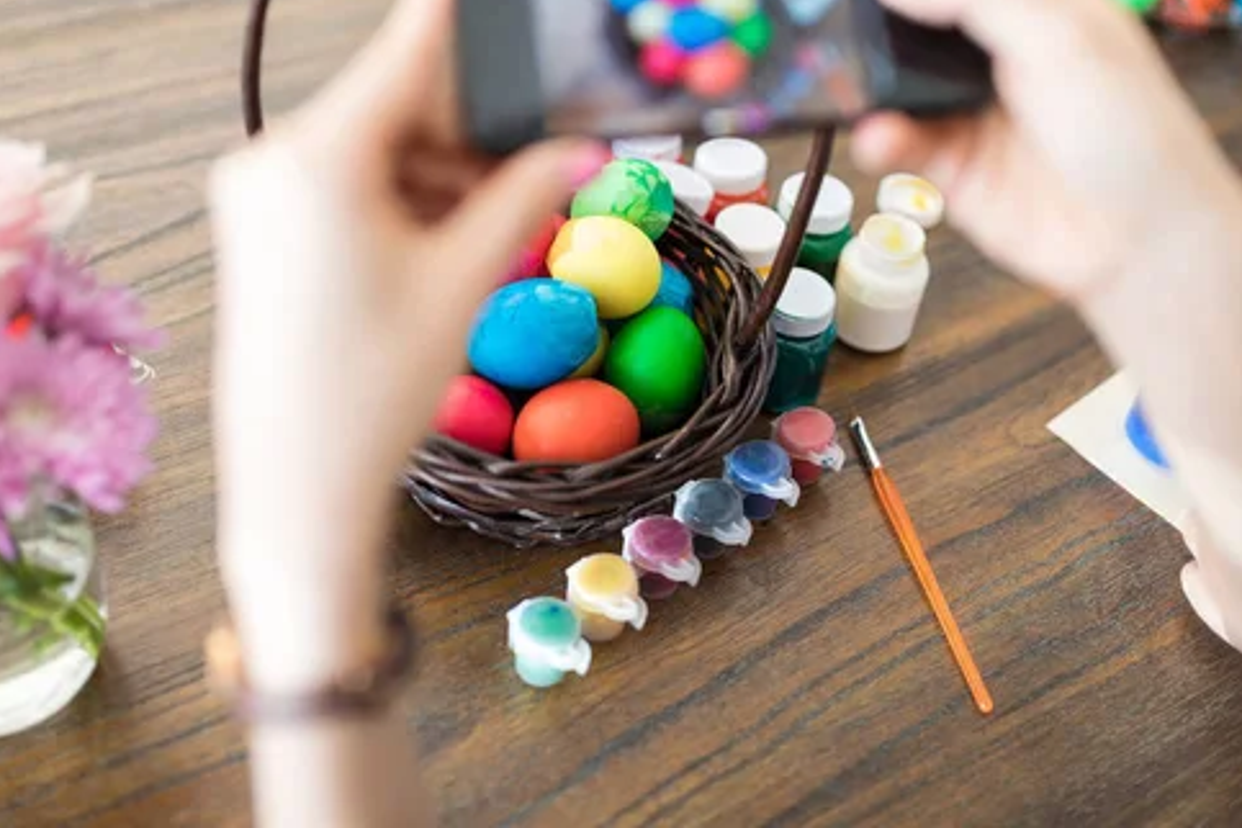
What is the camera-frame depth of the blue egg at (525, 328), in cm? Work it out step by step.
Edges: (468, 338), (601, 338)
Physical span parallel to the image plane ≈ 7.4 cm
Span in pixels = 601 - 468 = 133 px
Focal length ≈ 1300 px
Depth = focal length * physical span / span in pixels = 1300 * 7.4 / 133 = 72.3 cm
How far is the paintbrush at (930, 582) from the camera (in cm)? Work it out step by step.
Edges: (851, 419), (991, 712)
Physical span parallel to the image plane ≈ 18.2 cm
Span in pixels = sqrt((991 - 851)^2 + (712 - 419)^2) = 325 px
Depth = focal length * physical span / span in pixels = 1300 * 18.2 / 325 = 72.8 cm
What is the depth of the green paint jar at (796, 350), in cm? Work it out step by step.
Edges: (802, 267), (790, 410)
Physical span parallel to the image plane ≈ 8.8 cm
Span in pixels = sqrt((802 - 790)^2 + (410 - 267)^2) = 144 px
Depth = focal length * physical span / span in pixels = 1300 * 8.8 / 144 = 79.4 cm
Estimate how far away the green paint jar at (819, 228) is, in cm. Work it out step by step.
Edges: (827, 175), (827, 280)
Physical span parallel to the image plane ≈ 7.0 cm
Span in pixels = 280 - 175 = 105 px
Depth = focal length * physical span / span in pixels = 1300 * 7.0 / 105 = 86.7 cm
